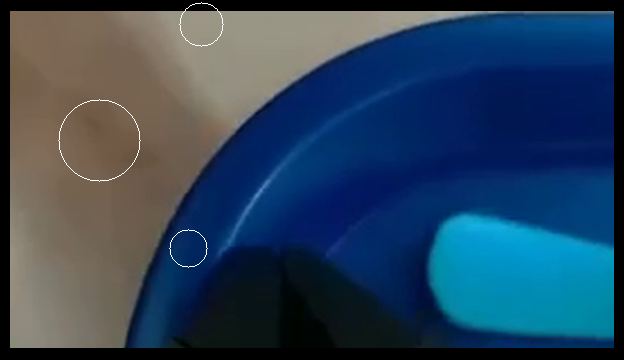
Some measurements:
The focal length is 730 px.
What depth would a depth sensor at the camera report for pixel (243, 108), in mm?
134 mm.
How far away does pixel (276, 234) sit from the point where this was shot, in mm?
116 mm.
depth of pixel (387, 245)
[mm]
126 mm.
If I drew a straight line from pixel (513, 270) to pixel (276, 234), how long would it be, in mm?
40 mm.
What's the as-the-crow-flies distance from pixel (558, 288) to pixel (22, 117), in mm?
97 mm.
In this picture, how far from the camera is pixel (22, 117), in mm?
128 mm.
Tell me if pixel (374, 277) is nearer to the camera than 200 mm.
Yes.
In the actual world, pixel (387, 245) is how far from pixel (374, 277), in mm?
6 mm.
